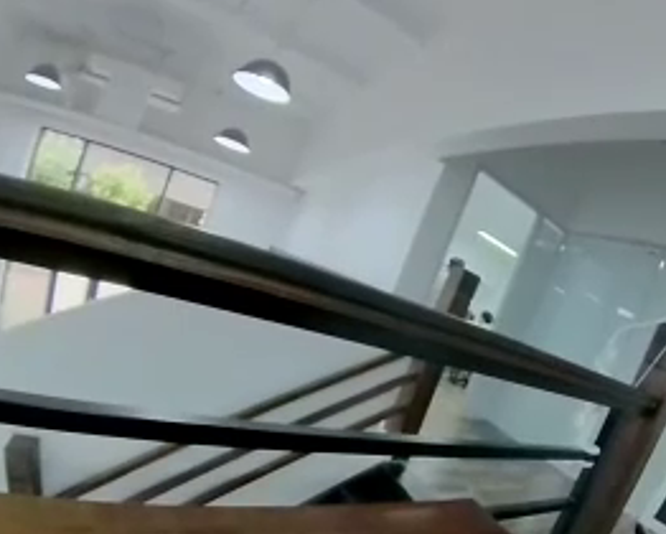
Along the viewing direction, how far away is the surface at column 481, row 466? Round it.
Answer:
2.42 meters
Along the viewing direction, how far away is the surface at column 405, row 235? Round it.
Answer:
3.39 meters
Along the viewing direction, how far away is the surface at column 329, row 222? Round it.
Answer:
5.19 meters
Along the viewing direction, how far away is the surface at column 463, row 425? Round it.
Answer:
3.36 meters
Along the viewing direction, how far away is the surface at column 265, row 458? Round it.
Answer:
2.07 meters
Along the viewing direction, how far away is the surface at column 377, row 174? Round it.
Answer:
4.36 meters
